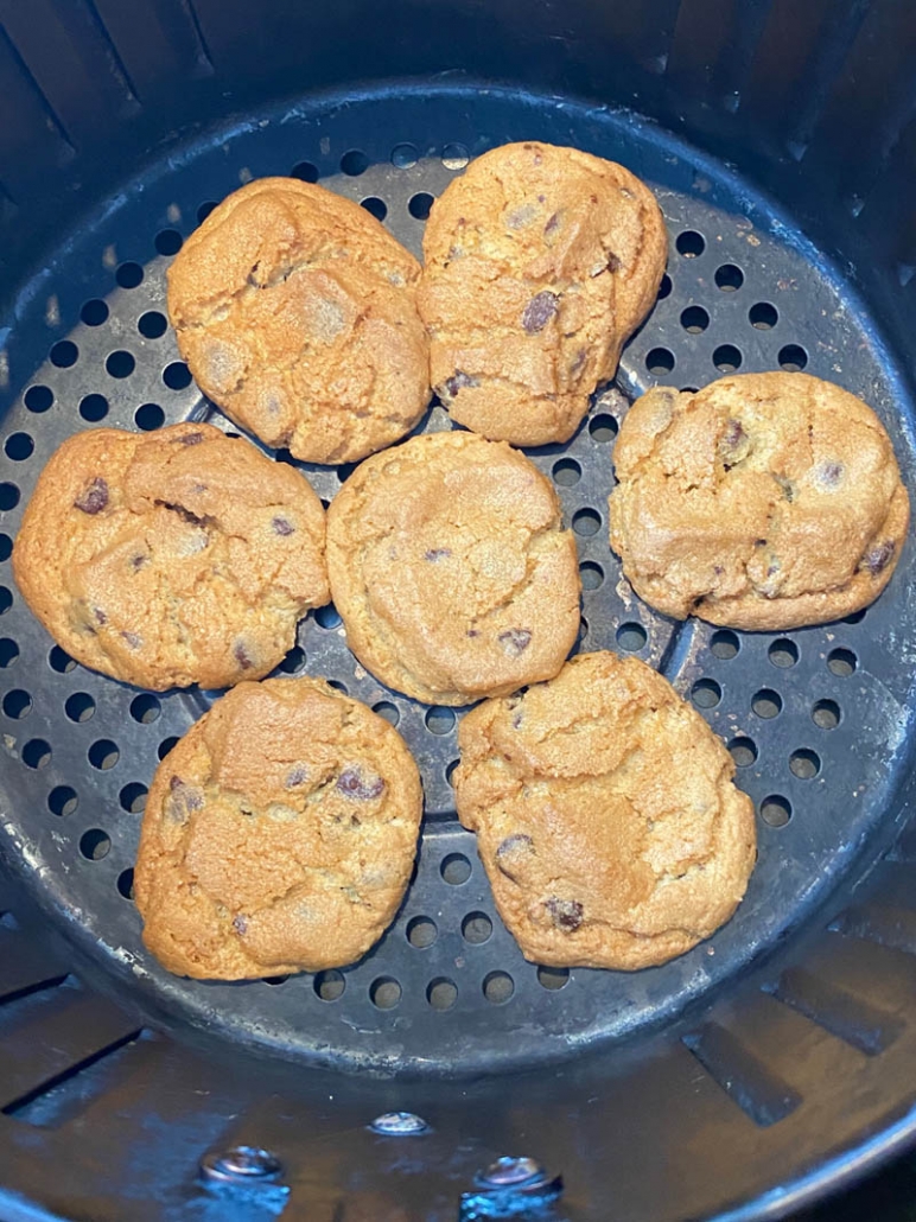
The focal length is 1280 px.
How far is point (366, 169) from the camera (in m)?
0.299
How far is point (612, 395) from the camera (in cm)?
29.0
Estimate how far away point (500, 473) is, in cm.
26.9
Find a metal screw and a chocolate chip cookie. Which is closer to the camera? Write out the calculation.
Metal screw: at (241, 1165), depth: about 23.0 cm
Chocolate chip cookie: at (171, 557), depth: about 26.9 cm
Compare the depths: 23.0 < 26.9
Closer to the camera: metal screw
